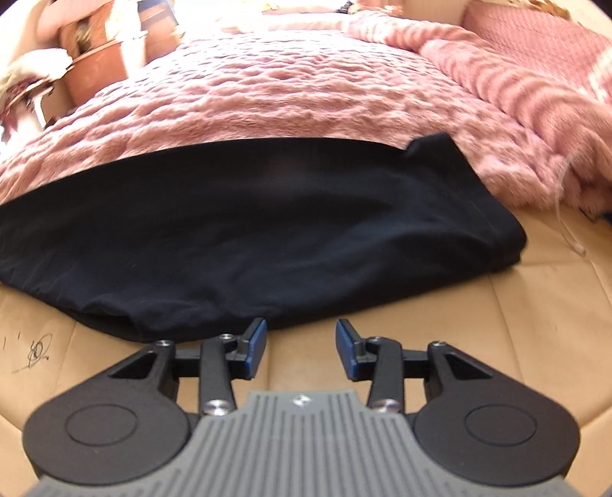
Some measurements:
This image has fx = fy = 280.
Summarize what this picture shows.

A two-fingered gripper faces a folded dark garment lying on a tan surface, with a fluffy pink blanket behind it.

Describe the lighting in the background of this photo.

Bright and overexposed.

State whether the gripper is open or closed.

The gripper is open.

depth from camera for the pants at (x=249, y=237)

26.5 cm

